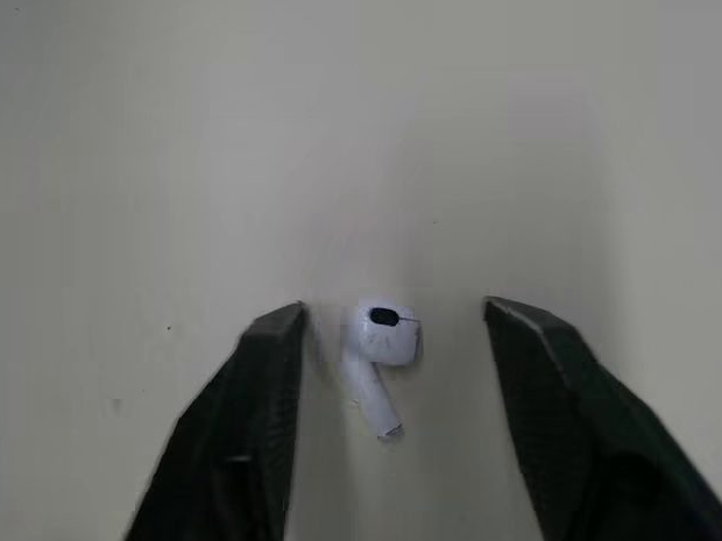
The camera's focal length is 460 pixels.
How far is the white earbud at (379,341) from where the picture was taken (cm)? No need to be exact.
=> 10
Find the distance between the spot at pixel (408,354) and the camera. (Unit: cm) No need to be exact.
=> 10
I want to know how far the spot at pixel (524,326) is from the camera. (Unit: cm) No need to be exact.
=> 8
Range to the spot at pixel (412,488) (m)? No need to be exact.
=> 0.10
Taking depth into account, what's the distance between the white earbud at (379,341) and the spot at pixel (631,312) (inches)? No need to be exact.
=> 2
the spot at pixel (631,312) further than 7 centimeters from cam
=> yes
